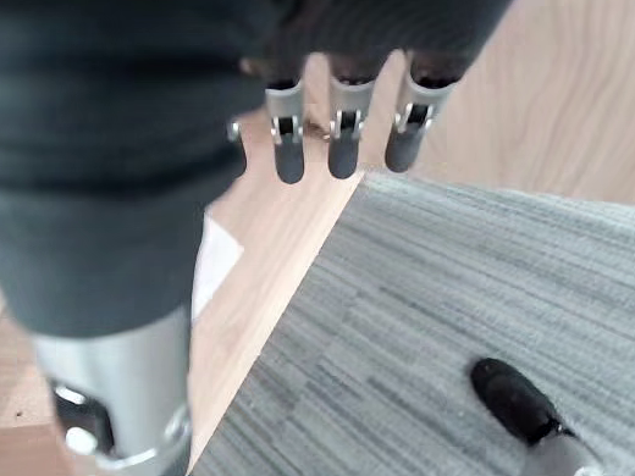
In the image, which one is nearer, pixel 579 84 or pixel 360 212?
pixel 579 84

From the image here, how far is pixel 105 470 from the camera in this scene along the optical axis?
79 mm

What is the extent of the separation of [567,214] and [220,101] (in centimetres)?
68.0

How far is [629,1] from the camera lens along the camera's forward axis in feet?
1.021

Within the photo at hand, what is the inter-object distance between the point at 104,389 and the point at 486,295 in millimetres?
614

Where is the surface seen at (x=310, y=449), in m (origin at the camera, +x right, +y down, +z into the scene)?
(-0.009, 0.328, 0.571)

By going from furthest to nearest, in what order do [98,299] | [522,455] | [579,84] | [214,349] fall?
[214,349], [522,455], [579,84], [98,299]

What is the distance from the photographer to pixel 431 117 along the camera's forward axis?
156 millimetres

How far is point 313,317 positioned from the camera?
67.0 cm

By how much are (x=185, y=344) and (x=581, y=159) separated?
57.6 cm

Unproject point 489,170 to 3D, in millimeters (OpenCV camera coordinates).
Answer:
(254, -99, 631)

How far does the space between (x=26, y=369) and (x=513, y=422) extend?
2.277 feet

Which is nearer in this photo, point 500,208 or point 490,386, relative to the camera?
point 490,386

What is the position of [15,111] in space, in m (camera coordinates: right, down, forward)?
(-0.036, -0.015, 0.044)

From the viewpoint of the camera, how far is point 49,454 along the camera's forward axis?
1.737ft

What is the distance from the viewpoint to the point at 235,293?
65.6 centimetres

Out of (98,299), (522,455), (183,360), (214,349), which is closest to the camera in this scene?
(98,299)

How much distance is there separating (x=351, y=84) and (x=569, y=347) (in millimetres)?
549

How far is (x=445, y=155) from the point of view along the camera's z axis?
645 millimetres

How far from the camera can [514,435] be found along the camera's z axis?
1.624ft

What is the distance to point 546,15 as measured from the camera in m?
0.351

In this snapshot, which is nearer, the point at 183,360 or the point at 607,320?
the point at 183,360

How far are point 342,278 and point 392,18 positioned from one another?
62.2 centimetres
